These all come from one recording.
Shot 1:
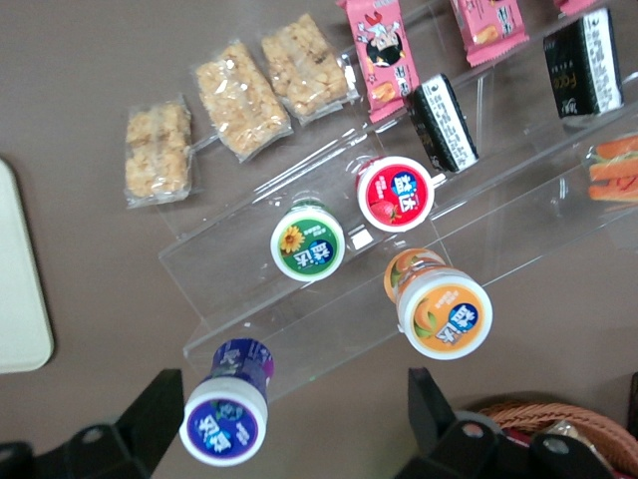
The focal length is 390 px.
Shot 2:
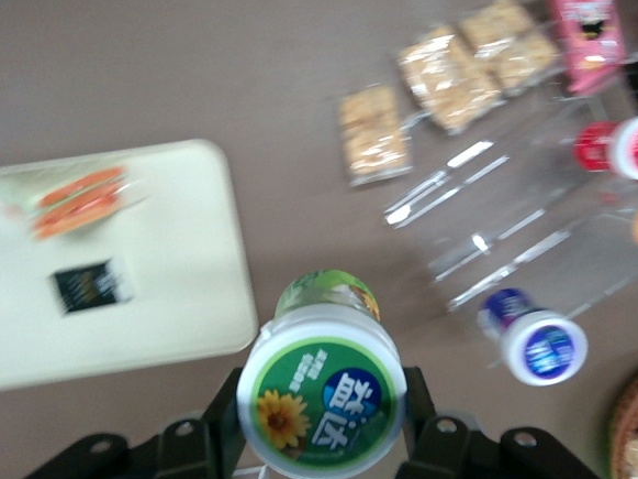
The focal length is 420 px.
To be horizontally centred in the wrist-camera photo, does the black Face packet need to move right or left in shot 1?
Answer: Left.
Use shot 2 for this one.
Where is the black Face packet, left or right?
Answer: Left.
